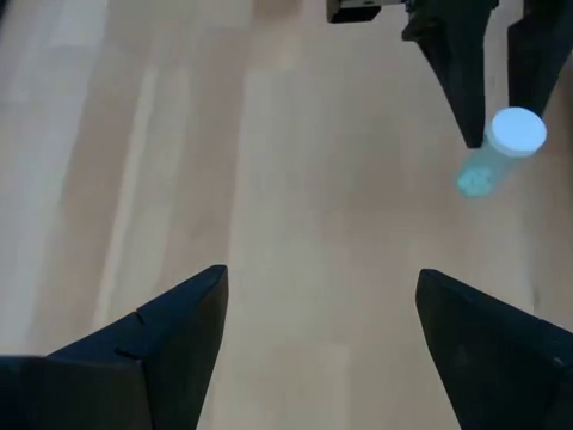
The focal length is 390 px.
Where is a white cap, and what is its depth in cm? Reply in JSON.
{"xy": [517, 133], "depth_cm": 19.5}
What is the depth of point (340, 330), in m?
0.287
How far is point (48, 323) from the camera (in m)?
0.285
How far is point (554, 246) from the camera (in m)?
0.308
